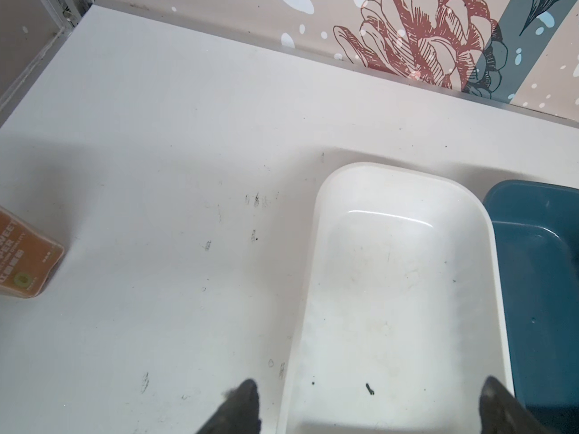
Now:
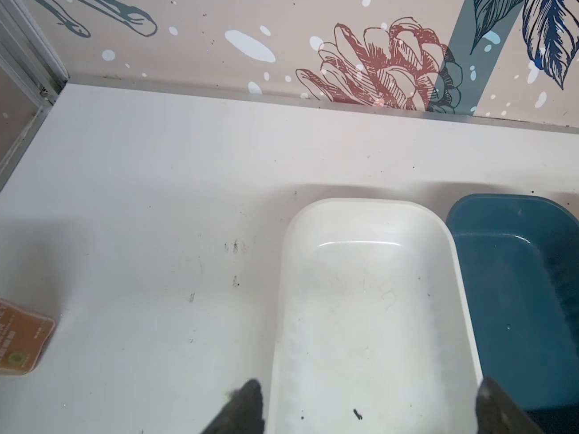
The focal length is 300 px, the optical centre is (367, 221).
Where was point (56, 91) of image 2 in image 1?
[80, 13]
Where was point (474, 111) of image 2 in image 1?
[512, 98]
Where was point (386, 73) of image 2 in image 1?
[427, 43]
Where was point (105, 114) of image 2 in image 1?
[130, 43]
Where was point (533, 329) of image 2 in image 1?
[555, 328]
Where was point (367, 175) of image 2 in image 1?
[398, 148]
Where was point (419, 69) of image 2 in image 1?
[463, 44]
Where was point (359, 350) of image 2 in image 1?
[377, 324]
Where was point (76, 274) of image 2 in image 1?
[90, 204]
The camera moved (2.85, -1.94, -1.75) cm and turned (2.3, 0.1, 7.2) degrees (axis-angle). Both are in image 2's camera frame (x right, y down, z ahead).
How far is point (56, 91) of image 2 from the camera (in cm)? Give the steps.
Same point in image 1: (80, 13)
Lens distortion: small, but non-square pixels can throw off triangulation
Depth ~ 40.7 cm
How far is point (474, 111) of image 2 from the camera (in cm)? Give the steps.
Same point in image 1: (512, 98)
Lens distortion: small, but non-square pixels can throw off triangulation
Depth ~ 53.3 cm
